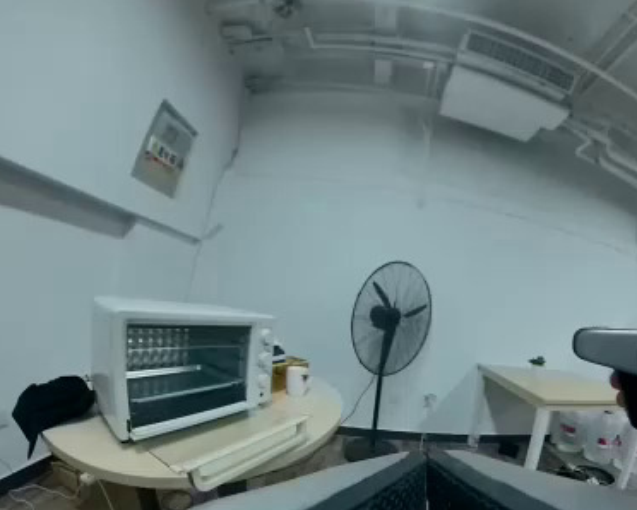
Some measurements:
[INFO] less depth (point column 285, row 163 vs point column 475, row 278): point column 475, row 278
[INFO] camera depth of point column 309, row 219: 2.28 meters
[INFO] point column 494, row 283 z distance from camera: 1.80 meters
[INFO] Distance (point column 285, row 163, point column 413, row 365): 2.08 meters
[INFO] point column 437, row 182 camera distance: 2.11 meters
[INFO] distance from point column 494, row 283 to point column 437, row 182: 1.01 meters
